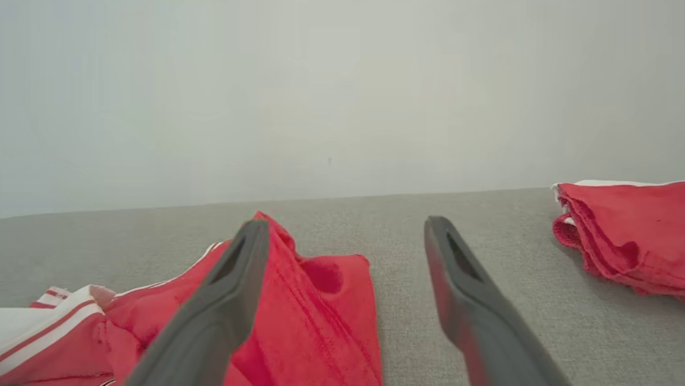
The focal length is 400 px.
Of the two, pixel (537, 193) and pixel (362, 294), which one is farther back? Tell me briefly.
Out of pixel (537, 193) and pixel (362, 294), the one further from the camera is pixel (537, 193).
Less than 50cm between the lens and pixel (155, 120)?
no
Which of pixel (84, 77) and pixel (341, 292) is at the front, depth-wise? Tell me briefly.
Of pixel (84, 77) and pixel (341, 292), nearest the camera position is pixel (341, 292).
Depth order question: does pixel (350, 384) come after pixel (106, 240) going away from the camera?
no
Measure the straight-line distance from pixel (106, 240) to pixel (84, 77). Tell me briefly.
The straight-line distance between pixel (106, 240) and pixel (84, 77) is 38.2cm.
